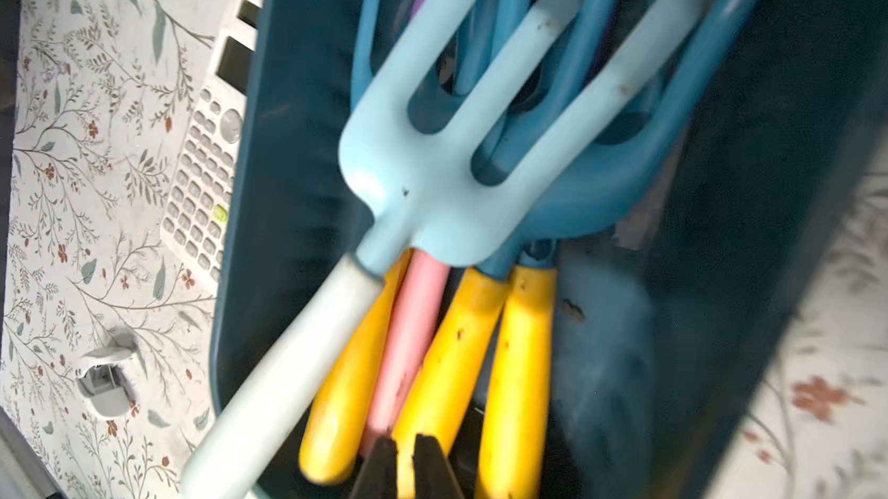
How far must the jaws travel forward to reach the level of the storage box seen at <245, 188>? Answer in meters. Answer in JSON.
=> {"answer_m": 0.074}
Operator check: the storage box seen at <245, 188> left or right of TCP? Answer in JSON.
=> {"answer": "left"}
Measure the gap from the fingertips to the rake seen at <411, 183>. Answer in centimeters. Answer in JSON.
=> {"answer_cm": 7.2}
